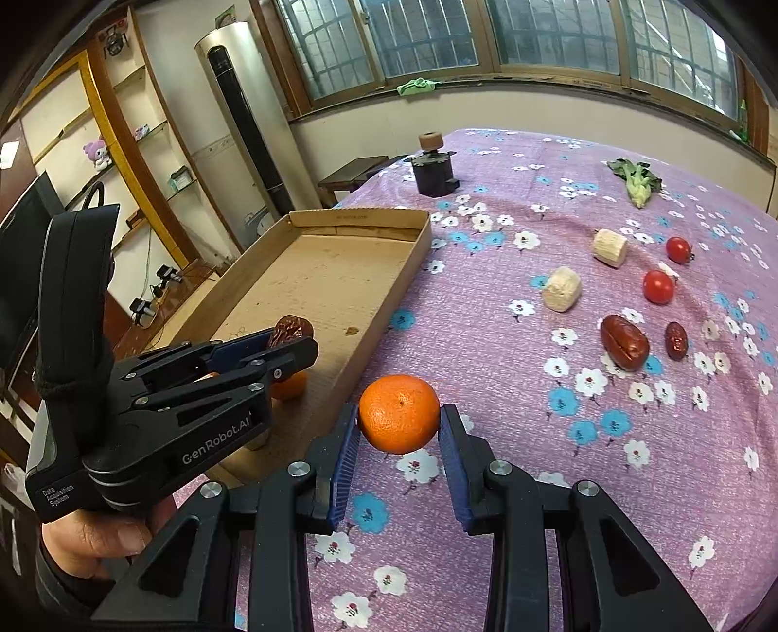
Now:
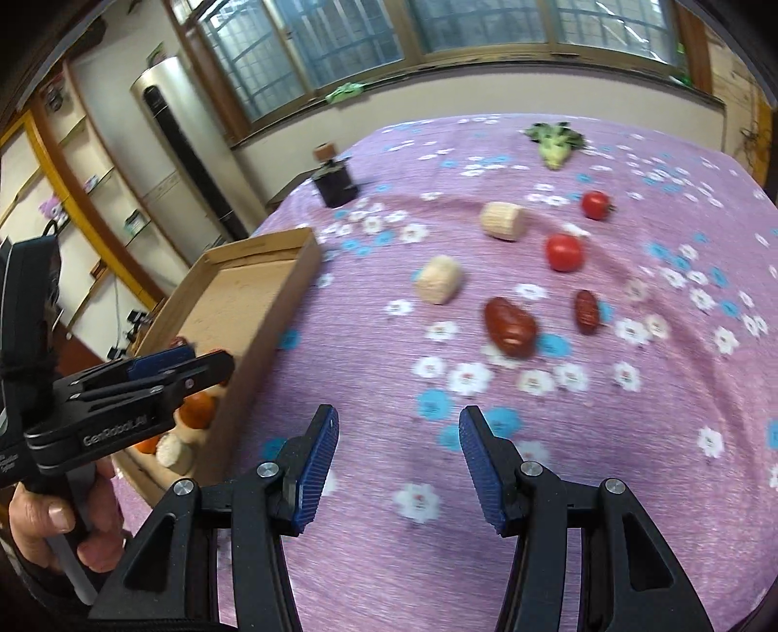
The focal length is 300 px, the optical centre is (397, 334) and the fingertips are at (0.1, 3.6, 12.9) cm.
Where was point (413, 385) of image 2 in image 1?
[544, 381]
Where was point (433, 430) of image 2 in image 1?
[563, 424]
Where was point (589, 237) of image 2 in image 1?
[677, 277]
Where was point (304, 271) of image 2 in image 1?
[419, 253]
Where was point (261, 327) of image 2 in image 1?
[383, 302]
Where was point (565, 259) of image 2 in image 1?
[660, 293]
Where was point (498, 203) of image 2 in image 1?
[607, 231]
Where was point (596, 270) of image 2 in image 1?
[680, 307]
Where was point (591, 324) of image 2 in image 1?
[682, 351]
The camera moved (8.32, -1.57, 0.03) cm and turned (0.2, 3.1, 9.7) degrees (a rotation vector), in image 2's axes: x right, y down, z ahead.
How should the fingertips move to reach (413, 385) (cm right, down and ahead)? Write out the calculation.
Match in image 1: (544, 381)
Lens distortion: too large to triangulate
Depth ≈ 19.0 cm
Right of the camera = (x − centre x) × depth ÷ focal length = (413 − 397) × 19.0 ÷ 300 = 1.0 cm
Down from the camera = (y − centre y) × depth ÷ focal length = (385 − 334) × 19.0 ÷ 300 = 3.2 cm
From the fingertips = (right, down, depth) − fingertips = (1.0, 3.2, 19.0) − (0.1, 3.6, 12.9) = (0.9, -0.4, 6.1) cm
Between the fingers? no
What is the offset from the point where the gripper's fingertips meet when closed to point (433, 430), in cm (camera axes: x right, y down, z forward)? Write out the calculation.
Match in image 1: (563, 424)
Lens distortion: too large to triangulate
Depth ≈ 16.8 cm
Right of the camera ≈ 2.1 cm
Down from the camera ≈ 5.6 cm
From the fingertips = (right, down, depth) − fingertips = (2.1, 5.6, 16.8) − (0.1, 3.6, 12.9) = (2.0, 2.0, 3.9) cm
Between the fingers? no
